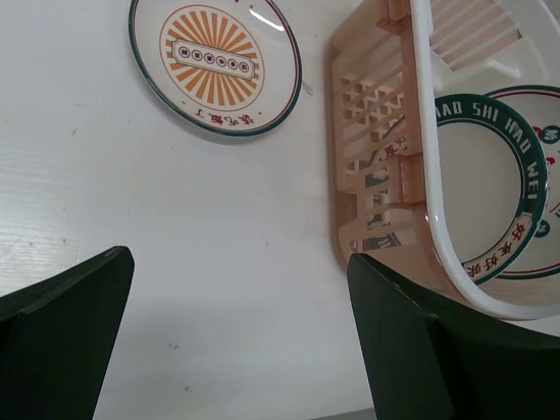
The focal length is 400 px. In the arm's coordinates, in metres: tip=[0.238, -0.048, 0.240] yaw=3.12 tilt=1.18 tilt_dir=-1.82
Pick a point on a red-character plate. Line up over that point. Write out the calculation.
Red-character plate: at (555, 198)
Going straight down, the gripper lands at: (115, 285)
Error right in the picture ~ 0.368 m
Error up in the picture ~ 0.089 m
Picture right, in the arm's axes = (cos(yaw), sin(yaw)) = (cos(3.12), sin(3.12)) = (-1.000, 0.022)
Picture up, in the arm's axes = (-sin(yaw), cos(yaw)) = (-0.022, -1.000)
Move = error right * picture right + error up * picture up = 0.368 * (-1.000, 0.022) + 0.089 * (-0.022, -1.000) = (-0.370, -0.081) m
Target = tip + move = (0.238, -0.048) + (-0.370, -0.081) = (-0.132, -0.129) m
Length of the move = sqrt((-0.370)**2 + (-0.081)**2) = 0.379 m
Lined up before moving (within 0.02 m)? 0.379 >= 0.02, so no
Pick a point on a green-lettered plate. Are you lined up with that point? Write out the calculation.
Green-lettered plate: at (485, 189)
Going straight down, the gripper lands at: (115, 285)
Error right in the picture ~ 0.296 m
Error up in the picture ~ 0.093 m
Picture right, in the arm's axes = (cos(yaw), sin(yaw)) = (cos(3.12), sin(3.12)) = (-1.000, 0.022)
Picture up, in the arm's axes = (-sin(yaw), cos(yaw)) = (-0.022, -1.000)
Move = error right * picture right + error up * picture up = 0.296 * (-1.000, 0.022) + 0.093 * (-0.022, -1.000) = (-0.298, -0.086) m
Target = tip + move = (0.238, -0.048) + (-0.298, -0.086) = (-0.060, -0.134) m
Length of the move = sqrt((-0.298)**2 + (-0.086)**2) = 0.310 m
Lined up (within 0.02 m)? 0.310 >= 0.02, so no
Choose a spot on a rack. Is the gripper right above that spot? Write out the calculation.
Rack: at (427, 117)
Going straight down, the gripper lands at: (115, 285)
Error right in the picture ~ 0.210 m
Error up in the picture ~ 0.141 m
Picture right, in the arm's axes = (cos(yaw), sin(yaw)) = (cos(3.12), sin(3.12)) = (-1.000, 0.022)
Picture up, in the arm's axes = (-sin(yaw), cos(yaw)) = (-0.022, -1.000)
Move = error right * picture right + error up * picture up = 0.210 * (-1.000, 0.022) + 0.141 * (-0.022, -1.000) = (-0.213, -0.136) m
Target = tip + move = (0.238, -0.048) + (-0.213, -0.136) = (0.025, -0.184) m
Length of the move = sqrt((-0.213)**2 + (-0.136)**2) = 0.253 m
Lined up (within 0.02 m)? 0.253 >= 0.02, so no
